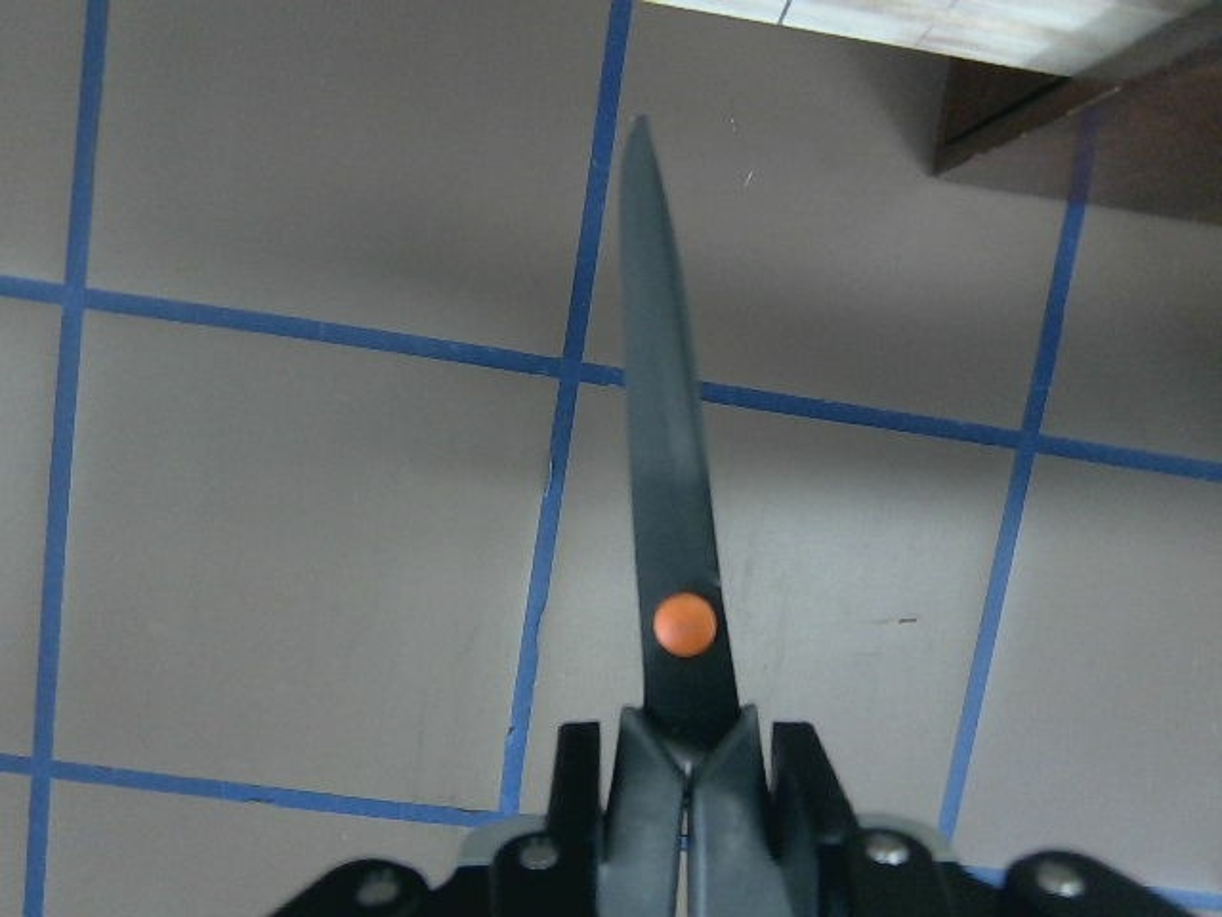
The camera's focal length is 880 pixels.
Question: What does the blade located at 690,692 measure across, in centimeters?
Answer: roughly 1.3 centimeters

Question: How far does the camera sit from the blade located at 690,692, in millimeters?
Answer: The camera is 147 millimeters from the blade located at 690,692.

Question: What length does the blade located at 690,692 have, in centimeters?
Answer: 10.9 centimeters.

